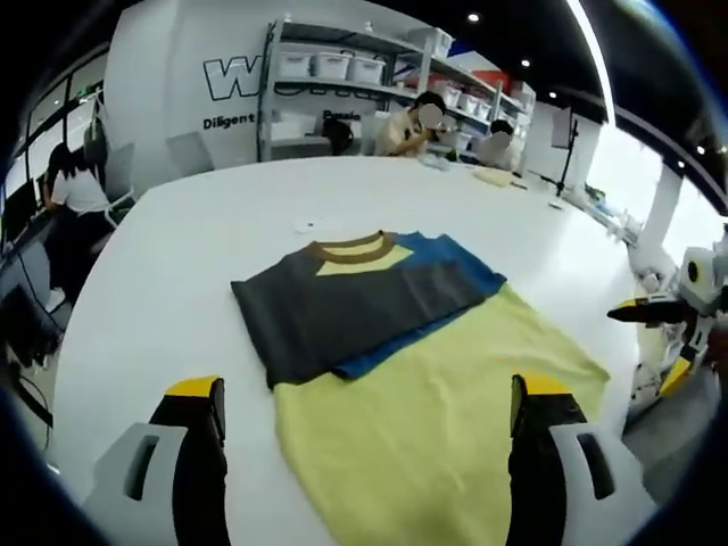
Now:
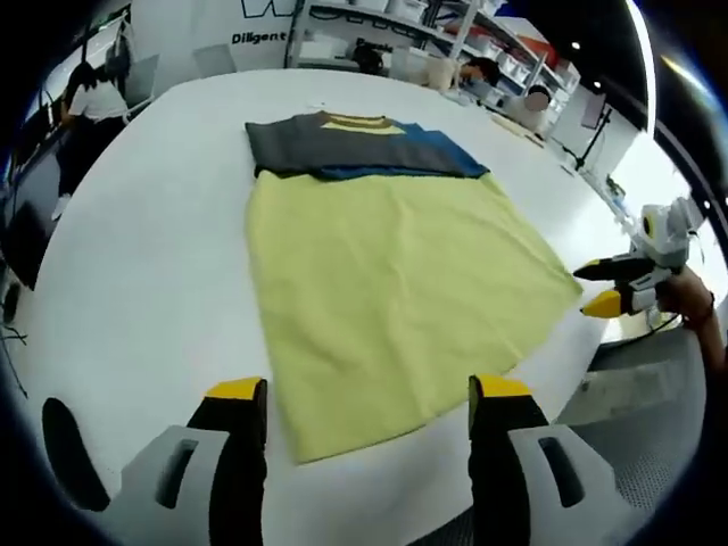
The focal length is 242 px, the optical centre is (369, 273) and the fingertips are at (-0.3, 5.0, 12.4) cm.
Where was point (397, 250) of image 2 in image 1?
[447, 449]
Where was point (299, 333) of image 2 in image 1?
out of view
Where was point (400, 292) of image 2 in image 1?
[458, 492]
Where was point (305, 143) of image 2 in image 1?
[311, 315]
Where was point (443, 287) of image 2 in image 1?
[492, 465]
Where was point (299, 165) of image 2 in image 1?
[316, 362]
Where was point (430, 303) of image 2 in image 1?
[483, 486]
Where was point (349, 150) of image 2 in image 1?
[365, 319]
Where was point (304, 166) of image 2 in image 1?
[321, 363]
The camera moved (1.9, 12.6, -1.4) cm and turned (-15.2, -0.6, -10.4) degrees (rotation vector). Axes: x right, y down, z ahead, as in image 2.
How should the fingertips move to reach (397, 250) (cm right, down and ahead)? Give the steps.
Match in image 1: (447, 449)
Lens distortion: too large to triangulate
Depth ≈ 19.6 cm
Right of the camera = (x − centre x) × depth ÷ focal length = (397 − 369) × 19.6 ÷ 242 = 2.3 cm
Down from the camera = (y − centre y) × depth ÷ focal length = (250 − 273) × 19.6 ÷ 242 = -1.9 cm
From the fingertips = (right, down, depth) − fingertips = (2.3, -1.9, 19.6) − (-0.3, 5.0, 12.4) = (2.6, -6.9, 7.2) cm
If I closed now, would that point be between the fingertips? no
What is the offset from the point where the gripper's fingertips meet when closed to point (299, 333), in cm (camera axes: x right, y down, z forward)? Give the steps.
Match in image 1: out of view, so can't triangulate
Depth ≈ 13.9 cm
Right of the camera ≈ -4.2 cm
Down from the camera ≈ 3.7 cm
From the fingertips = (right, down, depth) − fingertips = (-4.2, 3.7, 13.9) − (-0.3, 5.0, 12.4) = (-3.9, -1.3, 1.5) cm
If I closed now, would that point be between the fingertips? maybe
